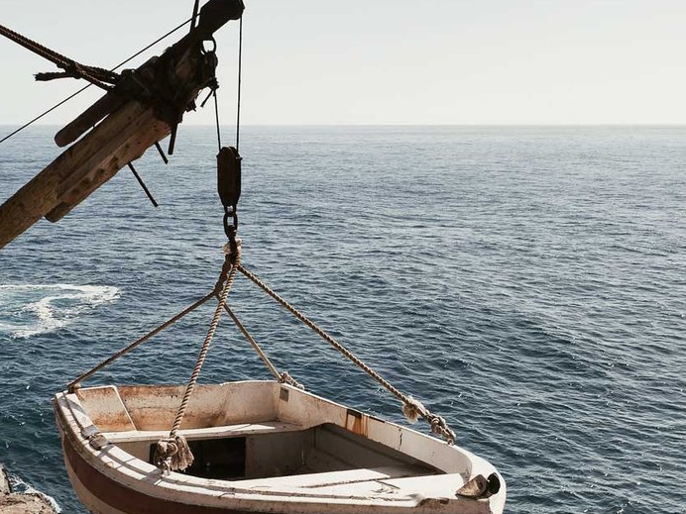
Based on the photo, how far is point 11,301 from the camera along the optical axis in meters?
40.6

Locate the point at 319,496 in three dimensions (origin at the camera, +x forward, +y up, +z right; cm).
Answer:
(881, -265, -26)

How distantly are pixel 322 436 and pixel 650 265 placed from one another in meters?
42.9

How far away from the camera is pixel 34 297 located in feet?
137

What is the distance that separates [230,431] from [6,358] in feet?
69.6

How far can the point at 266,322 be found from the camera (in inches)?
1518

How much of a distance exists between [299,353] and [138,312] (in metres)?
9.89

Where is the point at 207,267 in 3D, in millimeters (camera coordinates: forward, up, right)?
(51176, -813, -8343)

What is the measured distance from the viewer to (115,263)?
170 feet

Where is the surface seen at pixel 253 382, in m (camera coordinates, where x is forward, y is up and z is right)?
(14.32, -2.24, -1.57)

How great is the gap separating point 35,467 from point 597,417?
17.1 metres

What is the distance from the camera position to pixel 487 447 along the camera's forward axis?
23.4 metres

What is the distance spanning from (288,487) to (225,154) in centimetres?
419

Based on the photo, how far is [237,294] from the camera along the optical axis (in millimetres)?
44350

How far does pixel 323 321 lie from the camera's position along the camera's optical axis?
37.0 m

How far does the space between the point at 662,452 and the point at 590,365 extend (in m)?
8.10

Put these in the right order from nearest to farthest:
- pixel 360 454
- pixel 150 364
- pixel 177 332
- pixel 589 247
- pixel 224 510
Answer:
pixel 224 510 < pixel 360 454 < pixel 150 364 < pixel 177 332 < pixel 589 247

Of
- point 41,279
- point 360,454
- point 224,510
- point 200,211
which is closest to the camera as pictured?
point 224,510

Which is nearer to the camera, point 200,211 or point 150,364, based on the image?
point 150,364

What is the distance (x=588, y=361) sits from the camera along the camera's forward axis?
1240 inches

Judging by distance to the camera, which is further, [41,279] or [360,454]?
[41,279]

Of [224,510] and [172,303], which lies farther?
[172,303]

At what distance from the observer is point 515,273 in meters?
48.3
